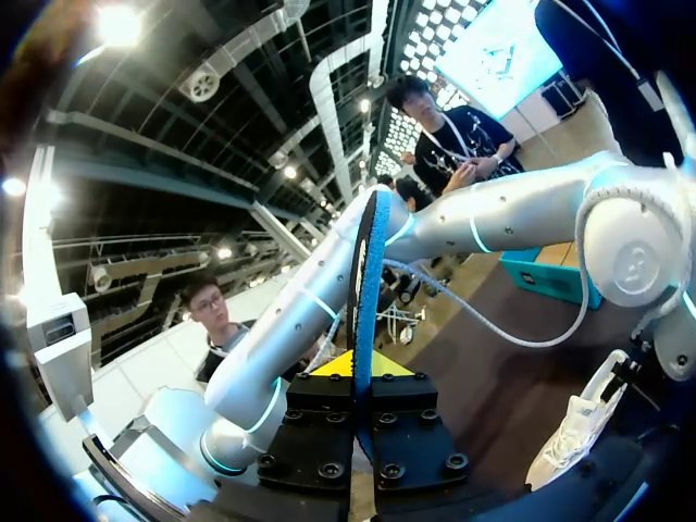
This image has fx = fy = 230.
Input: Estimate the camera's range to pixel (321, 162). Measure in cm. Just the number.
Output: 691.3
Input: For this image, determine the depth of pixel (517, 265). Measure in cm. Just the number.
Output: 59.5
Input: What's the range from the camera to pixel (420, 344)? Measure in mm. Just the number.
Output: 2409
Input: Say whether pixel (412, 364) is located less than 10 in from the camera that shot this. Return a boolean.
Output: false
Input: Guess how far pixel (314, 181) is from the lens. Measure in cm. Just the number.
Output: 717.3
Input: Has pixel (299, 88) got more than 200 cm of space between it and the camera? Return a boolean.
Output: true
